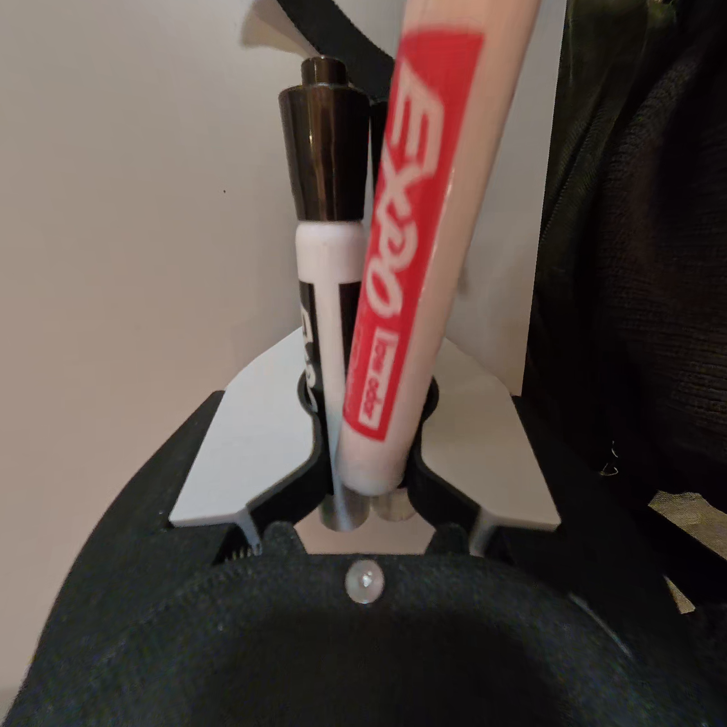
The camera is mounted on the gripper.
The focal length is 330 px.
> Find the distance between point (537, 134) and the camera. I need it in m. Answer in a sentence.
The distance between the lens and point (537, 134) is 0.173 meters.
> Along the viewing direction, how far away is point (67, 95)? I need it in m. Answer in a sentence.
Looking through the camera, point (67, 95) is about 0.139 meters away.
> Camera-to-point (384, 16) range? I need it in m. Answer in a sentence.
The camera is separated from point (384, 16) by 0.151 meters.
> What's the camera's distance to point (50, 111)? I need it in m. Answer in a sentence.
Relative to the camera, point (50, 111) sits at a depth of 0.139 meters.
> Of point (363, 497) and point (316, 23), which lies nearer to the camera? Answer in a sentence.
Of point (363, 497) and point (316, 23), nearest the camera position is point (363, 497).
